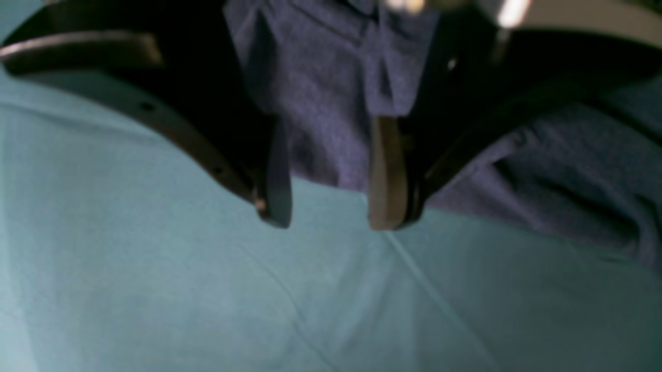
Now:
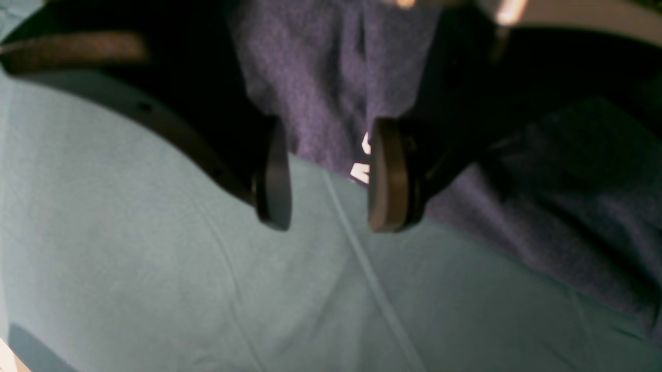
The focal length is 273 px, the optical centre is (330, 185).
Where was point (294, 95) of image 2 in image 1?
[330, 138]
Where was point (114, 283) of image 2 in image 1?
[173, 340]
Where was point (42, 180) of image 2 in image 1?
[67, 264]
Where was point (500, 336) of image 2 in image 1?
[522, 287]
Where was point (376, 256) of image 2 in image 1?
[417, 252]
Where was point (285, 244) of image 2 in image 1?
[336, 262]
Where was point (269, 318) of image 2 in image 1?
[332, 326]
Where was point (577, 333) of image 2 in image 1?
[577, 270]
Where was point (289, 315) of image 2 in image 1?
[350, 319]
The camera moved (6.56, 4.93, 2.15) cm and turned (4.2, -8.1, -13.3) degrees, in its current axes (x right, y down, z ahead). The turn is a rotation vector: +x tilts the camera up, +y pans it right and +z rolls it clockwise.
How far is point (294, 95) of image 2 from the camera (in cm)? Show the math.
In image 1: (330, 138)
Lens distortion: small
Corrected for the turn = (330, 138) rotated by (-4.2, 8.1, 13.3) degrees = (377, 164)
Parallax in x = 377 - 294 = 83 px
Pixels from centre = 377 - 330 = 47 px
Depth = (focal length * move right - pixels from centre * move ahead) / parallax = (273 * 6.56 - 47 * 2.15) / 83 = (1790.88 - 101.05) / 83 = 1689.83 / 83 = 20.4 cm
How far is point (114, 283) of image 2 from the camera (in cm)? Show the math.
In image 1: (173, 340)
Lens distortion: small
Corrected for the turn = (173, 340) rotated by (-4.2, 8.1, 13.3) degrees = (184, 319)
Parallax in x = 184 - 114 = 70 px
Pixels from centre = 184 - 330 = -146 px
Depth = (focal length * move right - pixels from centre * move ahead) / parallax = (273 * 6.56 - (-146) * 2.15) / 70 = (1790.88 - (-313.9)) / 70 = 2104.78 / 70 = 30.1 cm
